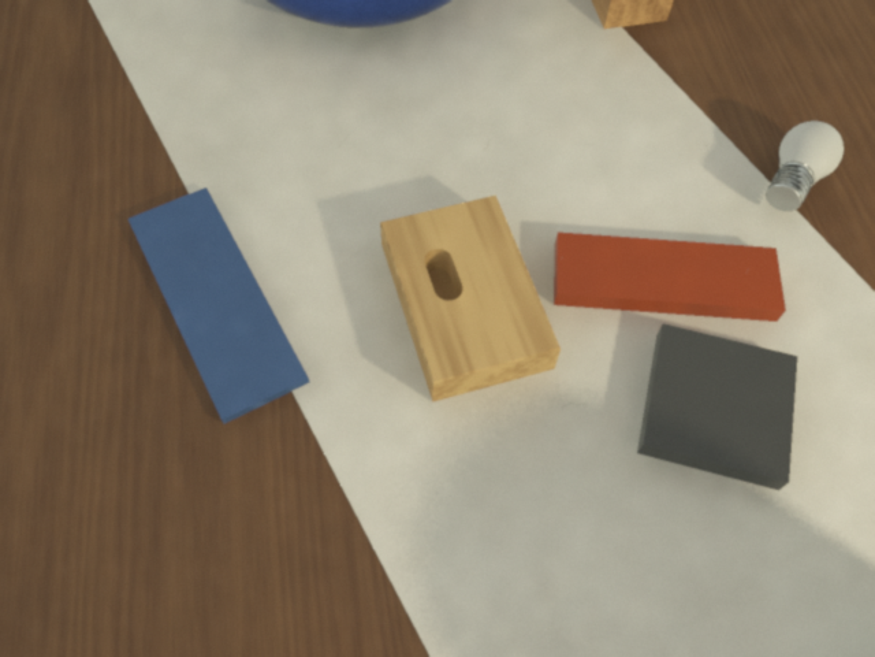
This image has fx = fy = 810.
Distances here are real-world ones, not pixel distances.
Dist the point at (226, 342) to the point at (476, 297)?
approximately 3.5 in

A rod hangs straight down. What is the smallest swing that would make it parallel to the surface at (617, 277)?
approximately 90 deg

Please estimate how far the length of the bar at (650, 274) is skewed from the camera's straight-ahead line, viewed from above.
approximately 87 deg

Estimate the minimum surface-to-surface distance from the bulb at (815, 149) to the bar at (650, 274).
approximately 0.8 in

